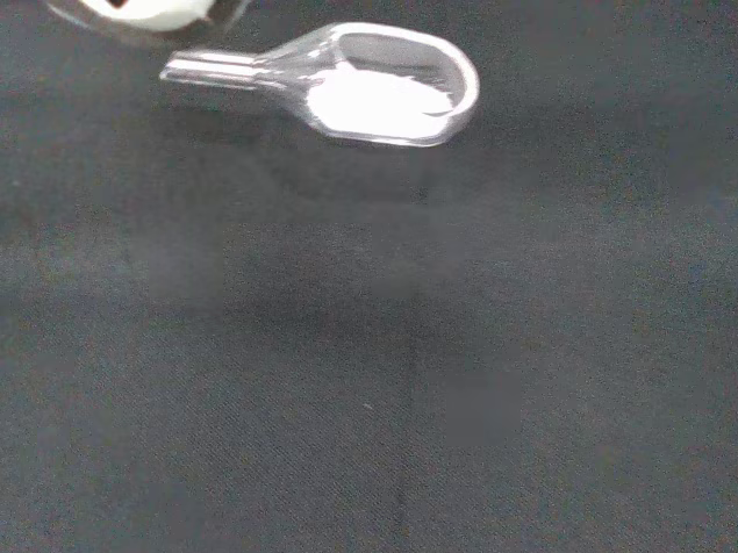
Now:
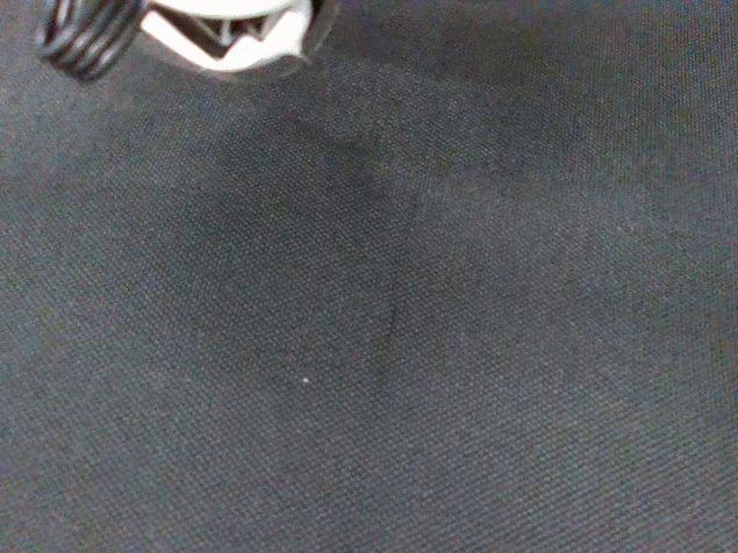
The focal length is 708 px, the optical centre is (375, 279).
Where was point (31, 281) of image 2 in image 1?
[206, 368]
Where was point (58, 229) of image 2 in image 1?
[215, 335]
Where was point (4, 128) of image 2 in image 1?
[170, 275]
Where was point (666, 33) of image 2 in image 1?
[572, 156]
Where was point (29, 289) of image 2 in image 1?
[206, 373]
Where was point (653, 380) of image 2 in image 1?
[570, 387]
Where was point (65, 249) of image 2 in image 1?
[221, 347]
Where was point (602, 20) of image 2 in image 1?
[530, 152]
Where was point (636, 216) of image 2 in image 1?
[556, 286]
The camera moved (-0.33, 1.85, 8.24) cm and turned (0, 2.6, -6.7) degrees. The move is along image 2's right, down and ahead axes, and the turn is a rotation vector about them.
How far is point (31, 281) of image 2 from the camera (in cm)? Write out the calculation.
In image 1: (206, 368)
Lens distortion: small
Without the rotation = (206, 368) rotated by (0, -2.6, 6.7) degrees = (162, 347)
Parallax in x = 162 − 31 = 131 px
Pixels from centre = 162 − 375 = -213 px
Depth = (focal length × move right − pixels from centre × move ahead) / parallax = (708 × (-0.33) − (-213) × 8.24) / 131 = (-233.64 − (-1755.12)) / 131 = 1521.48 / 131 = 11.6 cm
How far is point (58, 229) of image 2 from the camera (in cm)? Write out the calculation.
In image 1: (215, 335)
Lens distortion: small
Without the rotation = (215, 335) rotated by (0, -2.6, 6.7) degrees = (175, 314)
Parallax in x = 175 − 58 = 117 px
Pixels from centre = 175 − 375 = -200 px
Depth = (focal length × move right − pixels from centre × move ahead) / parallax = (708 × (-0.33) − (-200) × 8.24) / 117 = (-233.64 − (-1648)) / 117 = 1414.36 / 117 = 12.1 cm
